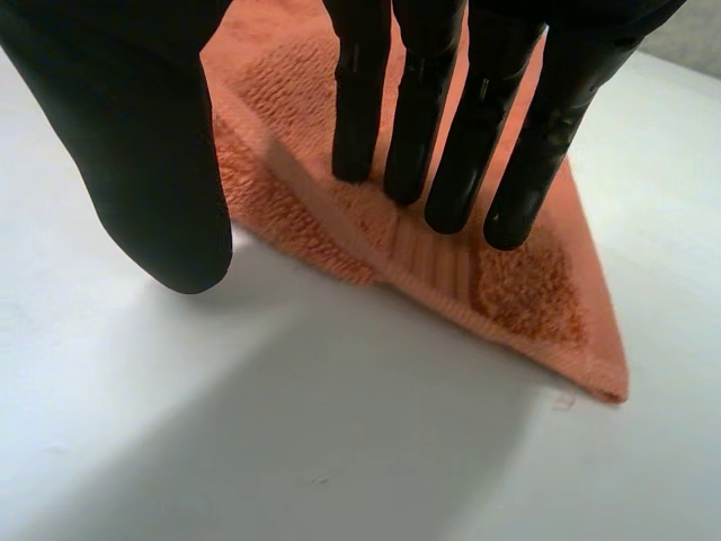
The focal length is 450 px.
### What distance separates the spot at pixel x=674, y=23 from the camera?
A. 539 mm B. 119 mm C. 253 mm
A. 539 mm

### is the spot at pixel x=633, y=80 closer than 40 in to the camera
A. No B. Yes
B. Yes

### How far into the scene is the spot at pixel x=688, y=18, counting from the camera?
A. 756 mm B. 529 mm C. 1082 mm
B. 529 mm

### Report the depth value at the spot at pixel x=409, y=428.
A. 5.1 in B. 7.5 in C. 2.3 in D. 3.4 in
B. 7.5 in

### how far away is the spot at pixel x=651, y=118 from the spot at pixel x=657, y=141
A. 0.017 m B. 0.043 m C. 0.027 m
B. 0.043 m

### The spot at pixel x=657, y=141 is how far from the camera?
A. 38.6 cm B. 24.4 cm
A. 38.6 cm

